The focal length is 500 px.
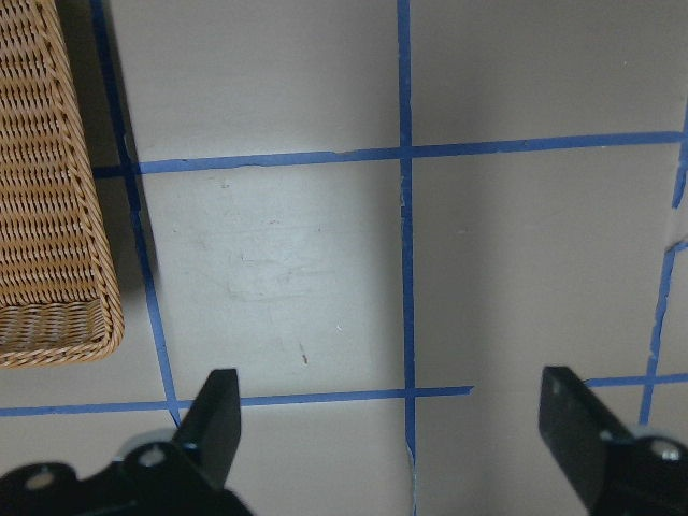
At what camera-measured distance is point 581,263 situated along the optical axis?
0.456 m

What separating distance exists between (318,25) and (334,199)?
0.138 meters

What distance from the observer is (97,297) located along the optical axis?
1.459 ft

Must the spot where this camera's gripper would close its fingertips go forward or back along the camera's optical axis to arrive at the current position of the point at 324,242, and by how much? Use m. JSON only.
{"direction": "forward", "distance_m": 0.288}

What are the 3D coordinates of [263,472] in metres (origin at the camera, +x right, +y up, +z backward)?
(-0.093, -0.227, -0.527)

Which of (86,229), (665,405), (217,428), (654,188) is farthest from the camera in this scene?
(665,405)

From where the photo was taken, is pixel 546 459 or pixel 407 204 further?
pixel 546 459

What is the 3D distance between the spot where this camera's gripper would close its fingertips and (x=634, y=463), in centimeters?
7.6

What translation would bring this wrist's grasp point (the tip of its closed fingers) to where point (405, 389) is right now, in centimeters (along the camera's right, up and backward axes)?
(4.1, -9.3, -33.7)

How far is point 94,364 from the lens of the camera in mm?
484

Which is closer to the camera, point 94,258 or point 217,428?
point 217,428

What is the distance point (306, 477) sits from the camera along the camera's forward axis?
0.530 meters

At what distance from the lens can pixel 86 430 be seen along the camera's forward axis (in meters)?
0.509

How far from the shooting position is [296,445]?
0.516 meters

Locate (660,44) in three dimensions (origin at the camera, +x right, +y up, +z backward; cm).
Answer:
(24.4, 16.8, -39.7)

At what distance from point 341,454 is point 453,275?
0.222m

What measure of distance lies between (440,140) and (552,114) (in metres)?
0.093

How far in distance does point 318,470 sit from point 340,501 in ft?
0.155

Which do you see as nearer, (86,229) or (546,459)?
(86,229)

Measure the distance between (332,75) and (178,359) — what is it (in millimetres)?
298

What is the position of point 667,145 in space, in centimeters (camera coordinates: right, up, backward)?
(26.5, 9.3, -42.2)

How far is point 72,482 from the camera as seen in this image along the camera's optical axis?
95 mm

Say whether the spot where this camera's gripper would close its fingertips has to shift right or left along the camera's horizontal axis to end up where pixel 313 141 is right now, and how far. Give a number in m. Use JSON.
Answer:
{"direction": "left", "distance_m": 0.044}

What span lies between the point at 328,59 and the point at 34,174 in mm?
255

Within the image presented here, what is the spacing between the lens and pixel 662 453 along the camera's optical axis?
0.096 metres

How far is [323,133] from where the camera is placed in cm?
41.7

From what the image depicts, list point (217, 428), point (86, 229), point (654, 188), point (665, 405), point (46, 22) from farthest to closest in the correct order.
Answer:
point (665, 405)
point (654, 188)
point (86, 229)
point (46, 22)
point (217, 428)
